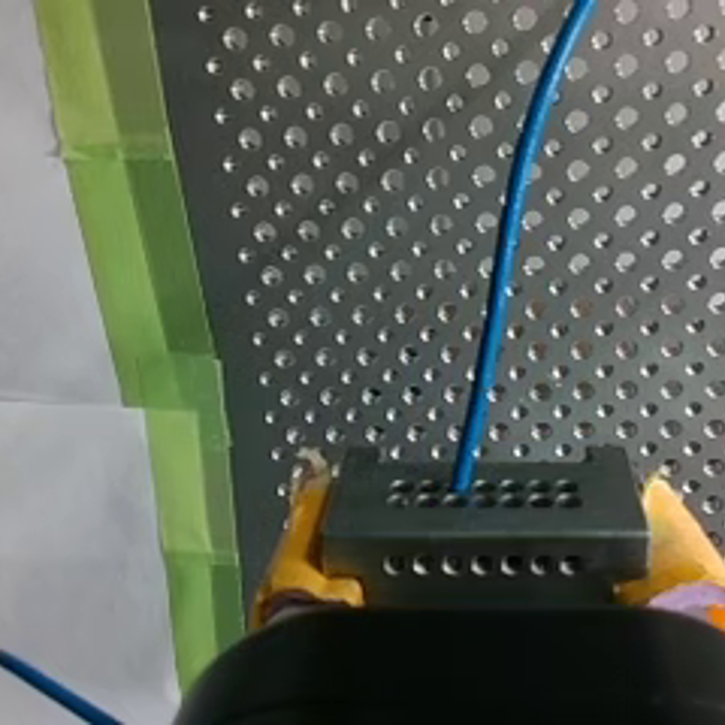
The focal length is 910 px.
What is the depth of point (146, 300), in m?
0.424
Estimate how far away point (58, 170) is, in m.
0.405
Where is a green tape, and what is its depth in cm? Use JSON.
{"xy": [98, 34], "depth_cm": 38.1}
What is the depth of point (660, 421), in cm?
42.3
